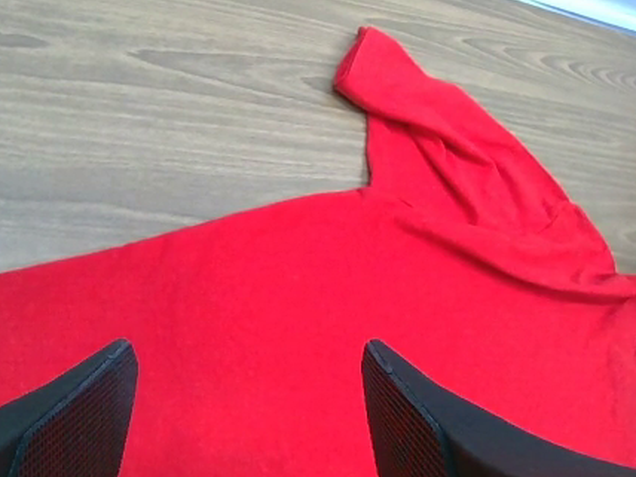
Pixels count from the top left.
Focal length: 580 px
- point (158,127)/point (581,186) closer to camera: point (158,127)
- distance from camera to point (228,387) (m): 0.319
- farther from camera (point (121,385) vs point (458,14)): point (458,14)
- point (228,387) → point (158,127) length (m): 0.167
